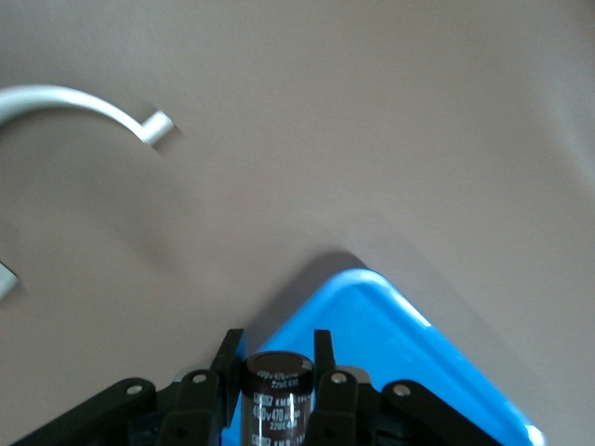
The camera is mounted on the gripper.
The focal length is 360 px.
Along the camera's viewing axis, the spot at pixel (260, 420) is 5 in out.
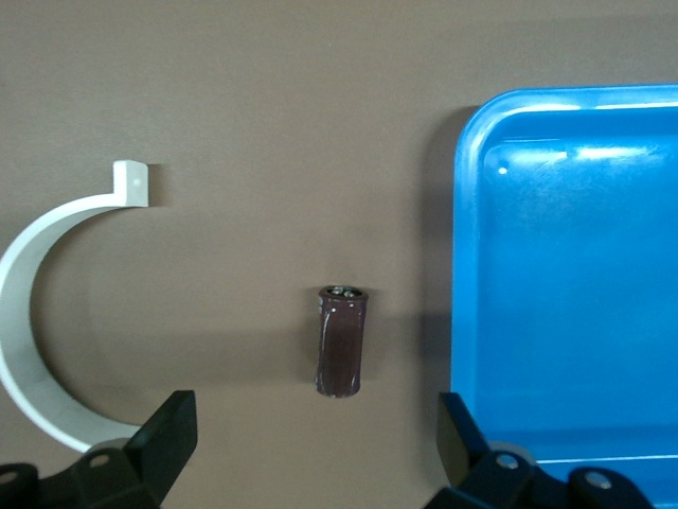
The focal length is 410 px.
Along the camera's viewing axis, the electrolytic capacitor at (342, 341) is 9 in out.
